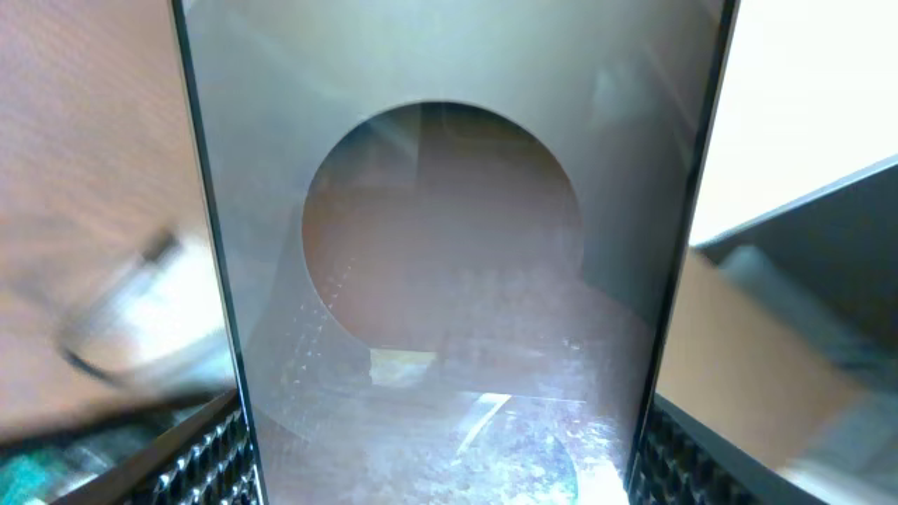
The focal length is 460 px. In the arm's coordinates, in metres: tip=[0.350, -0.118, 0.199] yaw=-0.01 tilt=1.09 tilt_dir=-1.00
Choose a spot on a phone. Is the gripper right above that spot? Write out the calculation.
Phone: pixel (451, 145)
Where the gripper would land: (447, 414)
Offset right in the image ≈ 0.031 m
Offset up in the image ≈ 0.036 m
Image right, in the arm's axes = (cos(yaw), sin(yaw)) = (cos(-0.01), sin(-0.01)) = (1.000, -0.010)
Image up, in the arm's axes = (-sin(yaw), cos(yaw)) = (0.010, 1.000)
Move = offset right · image right + offset up · image up = 0.031 · (1.000, -0.010) + 0.036 · (0.010, 1.000) = (0.031, 0.036) m
New position = tip + move = (0.350, -0.118) + (0.031, 0.036) = (0.381, -0.082) m
Distance to move = √(0.031² + 0.036²) = 0.048 m
Lined up (within 0.02 m)? 0.048 ≥ 0.02, so no
